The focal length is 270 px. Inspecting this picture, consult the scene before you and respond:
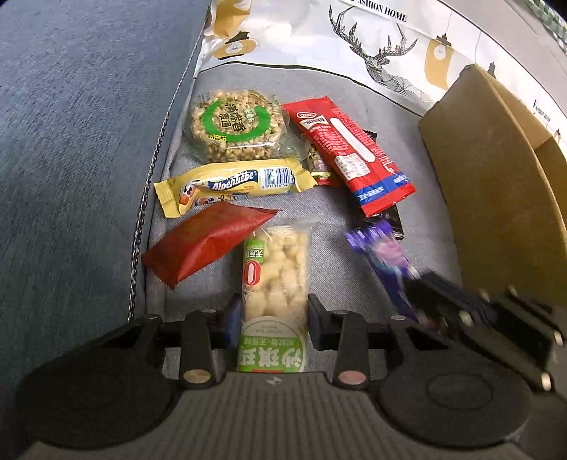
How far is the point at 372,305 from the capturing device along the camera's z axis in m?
0.192

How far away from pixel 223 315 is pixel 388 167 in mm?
187

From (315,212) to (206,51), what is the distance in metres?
0.283

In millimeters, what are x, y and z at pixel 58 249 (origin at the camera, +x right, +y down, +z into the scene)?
(-68, 4, 62)

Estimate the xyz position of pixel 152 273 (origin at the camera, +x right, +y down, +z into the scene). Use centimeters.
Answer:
(-8.1, 2.4, 16.0)

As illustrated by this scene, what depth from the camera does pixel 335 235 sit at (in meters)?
0.209

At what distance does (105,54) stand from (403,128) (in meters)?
0.325

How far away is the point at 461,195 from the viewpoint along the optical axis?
9.25 inches

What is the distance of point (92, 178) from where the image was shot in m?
0.080

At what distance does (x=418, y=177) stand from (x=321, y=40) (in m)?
0.282

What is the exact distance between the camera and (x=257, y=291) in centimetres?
13.8

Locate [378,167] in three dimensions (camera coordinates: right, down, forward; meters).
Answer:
(0.089, -0.060, 0.211)

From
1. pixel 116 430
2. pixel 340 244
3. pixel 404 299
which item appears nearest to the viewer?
pixel 116 430

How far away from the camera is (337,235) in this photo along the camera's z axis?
0.210 m

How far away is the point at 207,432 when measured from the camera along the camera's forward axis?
4.2 cm

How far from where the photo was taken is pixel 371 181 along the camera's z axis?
203 mm

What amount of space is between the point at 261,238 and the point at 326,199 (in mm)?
92

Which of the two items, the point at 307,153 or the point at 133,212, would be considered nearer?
the point at 133,212

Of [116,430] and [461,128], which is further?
[461,128]

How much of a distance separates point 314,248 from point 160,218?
0.385 feet

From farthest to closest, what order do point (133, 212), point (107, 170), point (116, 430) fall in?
point (133, 212) > point (107, 170) > point (116, 430)

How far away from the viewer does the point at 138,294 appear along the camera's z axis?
0.138 metres

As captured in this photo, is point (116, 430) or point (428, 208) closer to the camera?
point (116, 430)
